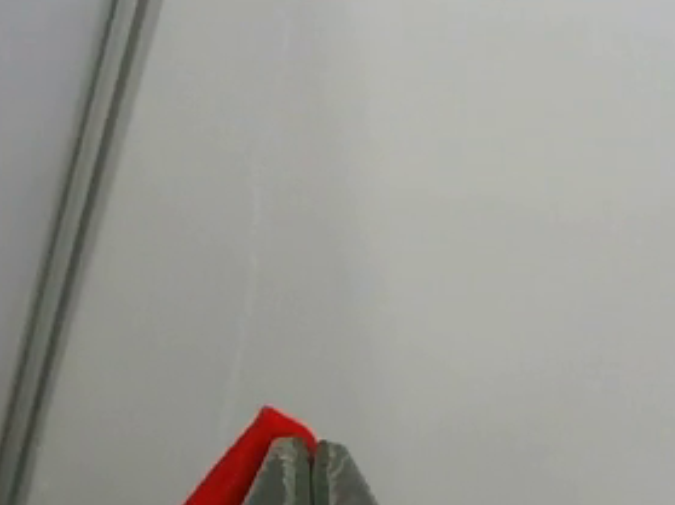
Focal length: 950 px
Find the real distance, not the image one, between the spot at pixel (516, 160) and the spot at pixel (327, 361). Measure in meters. Measured in 3D, the distance from the spot at pixel (516, 160) to the spot at pixel (327, 361) is 0.189 m.
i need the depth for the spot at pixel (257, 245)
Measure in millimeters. Measured from the camera, the spot at pixel (257, 245) is 671 mm away.
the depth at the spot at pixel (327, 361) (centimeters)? From the lens, the spot at pixel (327, 361) is about 62.9 cm away.
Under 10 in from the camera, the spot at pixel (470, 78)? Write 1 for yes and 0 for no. 0
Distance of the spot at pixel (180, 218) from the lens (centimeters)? The z-distance from the camera to the spot at pixel (180, 218) is 72.8 cm.
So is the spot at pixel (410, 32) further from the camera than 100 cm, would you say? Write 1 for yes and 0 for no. 0
